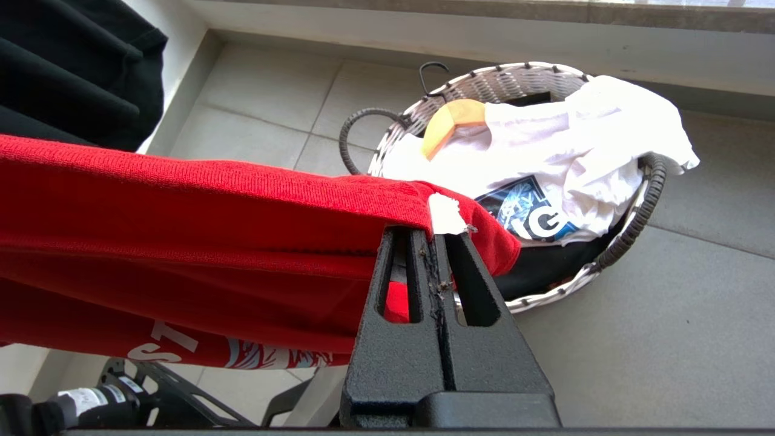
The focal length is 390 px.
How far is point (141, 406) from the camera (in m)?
0.50
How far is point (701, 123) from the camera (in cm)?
74.2
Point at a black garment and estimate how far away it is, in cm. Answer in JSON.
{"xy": [82, 92], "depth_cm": 49.1}
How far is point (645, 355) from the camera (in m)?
0.68
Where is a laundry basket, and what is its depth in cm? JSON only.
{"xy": [499, 83], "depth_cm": 58.5}
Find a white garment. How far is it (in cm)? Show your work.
Position in the image: (574, 141)
Edges: (525, 106), (558, 242)
Apparent size = √((558 − 525)² + (242 − 106)²) = 140 px
Real size ≈ 18.6 cm
Distance from the camera = focal length × real size ÷ apparent size = 390 × 18.6 ÷ 140 = 51.8 cm
